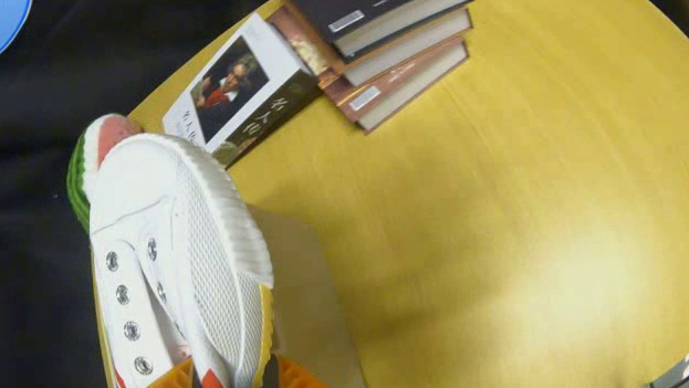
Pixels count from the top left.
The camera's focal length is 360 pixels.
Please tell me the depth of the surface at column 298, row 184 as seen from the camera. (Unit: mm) 448 millimetres
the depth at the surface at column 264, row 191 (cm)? 46.7 centimetres
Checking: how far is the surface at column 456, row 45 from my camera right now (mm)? 370 millimetres
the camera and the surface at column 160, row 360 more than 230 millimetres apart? no
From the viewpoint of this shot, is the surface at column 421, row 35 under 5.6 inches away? no
